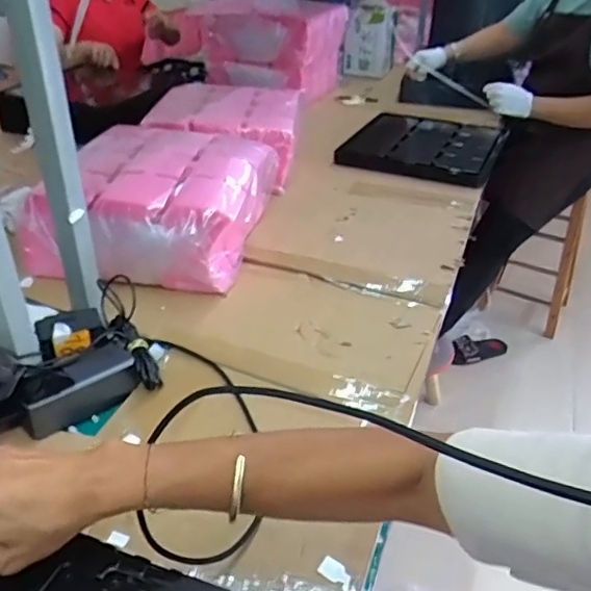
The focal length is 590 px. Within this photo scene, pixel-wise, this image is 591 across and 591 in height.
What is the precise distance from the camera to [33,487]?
37.8 centimetres

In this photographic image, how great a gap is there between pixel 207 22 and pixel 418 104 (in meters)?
0.623

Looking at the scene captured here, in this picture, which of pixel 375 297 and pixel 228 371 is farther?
pixel 375 297

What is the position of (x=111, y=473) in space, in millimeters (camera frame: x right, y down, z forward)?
(-121, 117, 389)

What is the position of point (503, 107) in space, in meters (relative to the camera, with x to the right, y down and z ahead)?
(0.573, -0.518, 1.635)

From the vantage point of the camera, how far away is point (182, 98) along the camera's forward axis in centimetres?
121.1

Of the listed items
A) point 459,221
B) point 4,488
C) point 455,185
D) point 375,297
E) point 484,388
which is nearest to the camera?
point 4,488

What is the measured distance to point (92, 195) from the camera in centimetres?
83.1

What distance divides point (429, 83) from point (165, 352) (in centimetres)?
131.7

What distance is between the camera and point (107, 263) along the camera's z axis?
0.861 meters

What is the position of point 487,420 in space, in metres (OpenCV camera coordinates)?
(0.635, 0.415, 1.961)

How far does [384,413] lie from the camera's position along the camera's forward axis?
2.259 ft

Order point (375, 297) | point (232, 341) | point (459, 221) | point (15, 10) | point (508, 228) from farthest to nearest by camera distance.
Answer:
point (508, 228) > point (459, 221) > point (375, 297) > point (232, 341) > point (15, 10)

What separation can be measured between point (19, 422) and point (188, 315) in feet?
0.854

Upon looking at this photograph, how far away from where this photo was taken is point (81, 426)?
66.5 cm

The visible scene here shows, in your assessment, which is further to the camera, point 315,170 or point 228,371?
point 315,170

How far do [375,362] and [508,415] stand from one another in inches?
57.33

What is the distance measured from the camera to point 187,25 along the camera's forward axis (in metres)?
2.494

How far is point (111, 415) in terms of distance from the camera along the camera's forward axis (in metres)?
0.682

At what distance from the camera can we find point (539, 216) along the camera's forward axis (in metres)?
1.705

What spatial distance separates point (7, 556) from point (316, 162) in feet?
3.406

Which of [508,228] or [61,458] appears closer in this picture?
[61,458]

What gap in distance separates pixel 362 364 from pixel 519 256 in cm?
152.4
